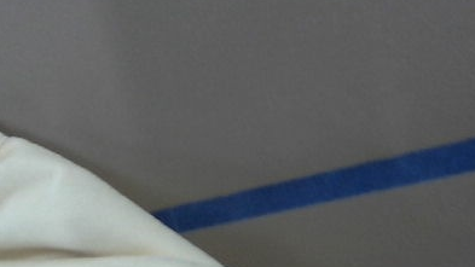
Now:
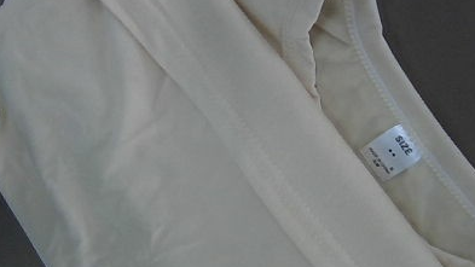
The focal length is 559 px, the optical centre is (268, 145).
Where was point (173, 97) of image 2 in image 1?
out of view
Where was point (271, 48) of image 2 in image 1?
out of view
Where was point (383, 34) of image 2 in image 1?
out of view
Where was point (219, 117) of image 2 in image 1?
out of view
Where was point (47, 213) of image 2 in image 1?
out of view
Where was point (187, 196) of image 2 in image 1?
out of view
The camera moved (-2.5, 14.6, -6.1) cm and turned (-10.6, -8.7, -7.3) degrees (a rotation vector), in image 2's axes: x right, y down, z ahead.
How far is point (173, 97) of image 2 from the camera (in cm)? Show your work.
Match in image 1: out of view, so can't triangulate
Depth ~ 32.4 cm
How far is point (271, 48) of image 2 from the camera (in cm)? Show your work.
Match in image 1: out of view, so can't triangulate
Depth ~ 28.9 cm
